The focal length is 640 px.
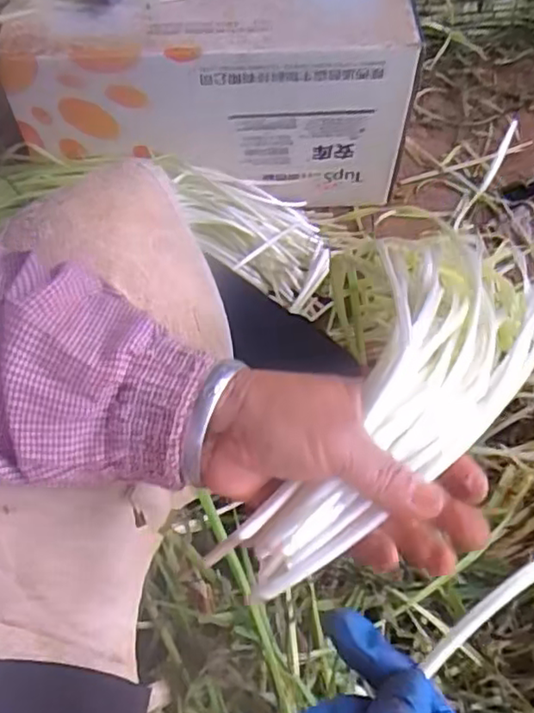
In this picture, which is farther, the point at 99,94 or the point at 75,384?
the point at 99,94

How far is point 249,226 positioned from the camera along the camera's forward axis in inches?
28.69

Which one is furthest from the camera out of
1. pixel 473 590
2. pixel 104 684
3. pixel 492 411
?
pixel 473 590

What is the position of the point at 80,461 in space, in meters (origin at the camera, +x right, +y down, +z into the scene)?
(-0.080, 0.045, 0.275)

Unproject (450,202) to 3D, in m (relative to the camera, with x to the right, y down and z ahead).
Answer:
(0.238, -0.200, 0.824)

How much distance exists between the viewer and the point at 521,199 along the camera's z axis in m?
0.821

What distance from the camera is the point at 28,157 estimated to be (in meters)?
0.711

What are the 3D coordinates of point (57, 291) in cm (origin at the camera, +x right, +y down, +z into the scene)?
(-8.8, -2.7, 26.5)

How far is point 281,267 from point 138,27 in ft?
0.969

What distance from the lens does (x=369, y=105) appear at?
68.5 centimetres

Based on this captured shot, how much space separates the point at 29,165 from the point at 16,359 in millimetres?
540

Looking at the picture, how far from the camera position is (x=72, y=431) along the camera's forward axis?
0.876ft

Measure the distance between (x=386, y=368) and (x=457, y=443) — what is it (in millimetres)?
45

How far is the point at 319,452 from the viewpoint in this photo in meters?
0.260

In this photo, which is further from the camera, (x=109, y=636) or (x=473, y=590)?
(x=473, y=590)

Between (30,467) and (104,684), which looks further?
(104,684)

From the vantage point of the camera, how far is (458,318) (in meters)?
0.328

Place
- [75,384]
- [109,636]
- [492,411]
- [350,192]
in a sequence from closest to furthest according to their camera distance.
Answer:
[75,384]
[492,411]
[109,636]
[350,192]

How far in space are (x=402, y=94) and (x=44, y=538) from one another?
57.2cm

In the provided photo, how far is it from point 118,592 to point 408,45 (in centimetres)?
56.6

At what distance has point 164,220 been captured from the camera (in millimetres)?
350

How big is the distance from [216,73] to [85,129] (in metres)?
0.162

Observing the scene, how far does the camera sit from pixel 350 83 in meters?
0.658
